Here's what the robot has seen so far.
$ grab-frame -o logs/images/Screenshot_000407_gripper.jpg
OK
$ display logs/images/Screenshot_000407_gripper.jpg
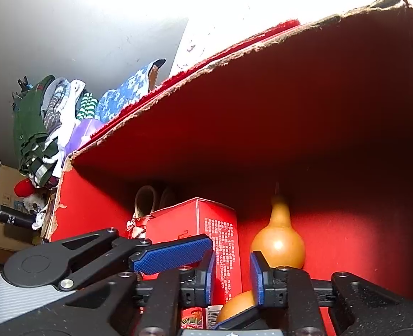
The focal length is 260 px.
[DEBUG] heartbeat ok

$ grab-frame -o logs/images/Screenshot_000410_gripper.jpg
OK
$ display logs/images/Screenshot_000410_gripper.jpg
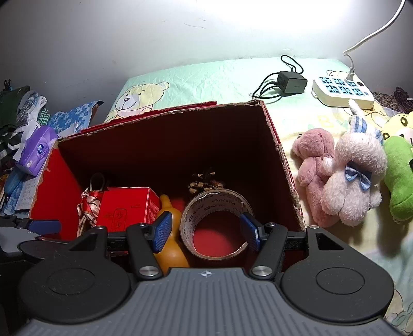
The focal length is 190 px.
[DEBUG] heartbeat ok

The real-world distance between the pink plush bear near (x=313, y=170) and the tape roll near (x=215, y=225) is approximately 16.1 centimetres.
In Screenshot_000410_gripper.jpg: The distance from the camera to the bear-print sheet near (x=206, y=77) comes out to 48.8 centimetres.
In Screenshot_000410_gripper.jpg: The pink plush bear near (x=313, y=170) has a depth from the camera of 24.8 centimetres.
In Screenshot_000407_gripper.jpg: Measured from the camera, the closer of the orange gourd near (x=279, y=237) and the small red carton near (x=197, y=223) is the orange gourd.
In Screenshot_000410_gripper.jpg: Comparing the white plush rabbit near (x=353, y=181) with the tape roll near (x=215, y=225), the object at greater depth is the tape roll.
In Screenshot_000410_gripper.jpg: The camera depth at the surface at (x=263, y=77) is 46.0 centimetres.
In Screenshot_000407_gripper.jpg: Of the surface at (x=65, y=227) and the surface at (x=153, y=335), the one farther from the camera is the surface at (x=65, y=227).
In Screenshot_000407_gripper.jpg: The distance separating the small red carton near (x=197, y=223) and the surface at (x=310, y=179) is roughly 9.7 centimetres.
